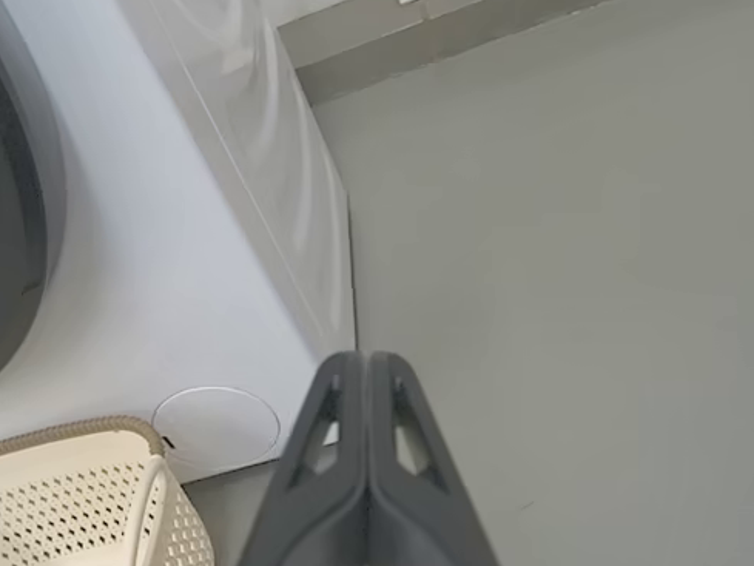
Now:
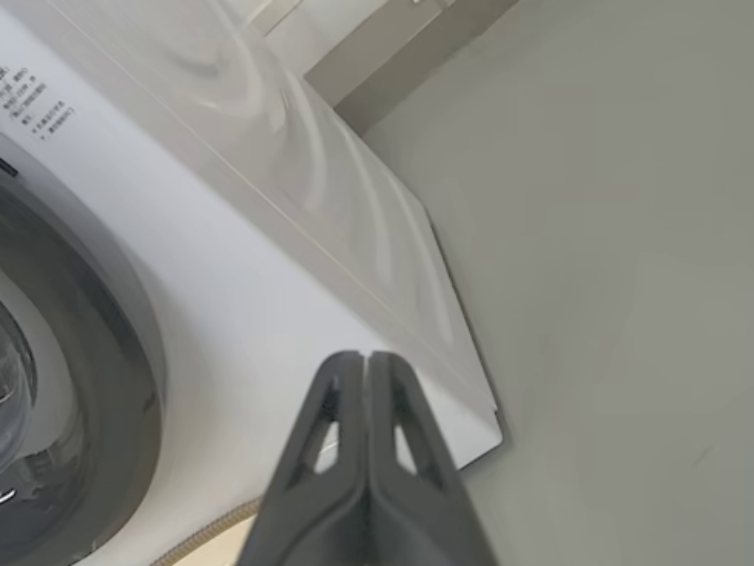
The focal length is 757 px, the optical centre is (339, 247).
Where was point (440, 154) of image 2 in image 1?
[374, 153]
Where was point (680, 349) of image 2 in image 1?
[540, 401]
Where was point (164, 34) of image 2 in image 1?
out of view
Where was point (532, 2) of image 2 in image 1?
[504, 45]
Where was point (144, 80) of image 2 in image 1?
out of view
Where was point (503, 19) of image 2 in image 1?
[472, 50]
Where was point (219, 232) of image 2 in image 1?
[161, 142]
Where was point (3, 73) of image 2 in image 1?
out of view
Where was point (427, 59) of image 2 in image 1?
[392, 60]
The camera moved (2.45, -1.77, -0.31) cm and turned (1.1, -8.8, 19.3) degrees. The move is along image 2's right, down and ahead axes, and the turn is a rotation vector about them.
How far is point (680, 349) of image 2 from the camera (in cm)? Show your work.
Same point in image 1: (540, 401)
Lens distortion: small
Without the rotation = (540, 401) rotated by (-1.1, 8.8, -19.3) degrees = (715, 325)
Shift in x = 715 - 680 = 35 px
Pixels from centre = 715 - 339 = 376 px
Depth = (focal length · move right - pixels from centre · move ahead) / shift = (757 · 2.45 - 376 · (-0.31)) / 35 = (1854.65 - (-116.56)) / 35 = 1971.21 / 35 = 56.3 cm
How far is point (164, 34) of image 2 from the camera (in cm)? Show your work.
Same point in image 1: out of view, so can't triangulate
Depth by eye ≈ 55.0 cm
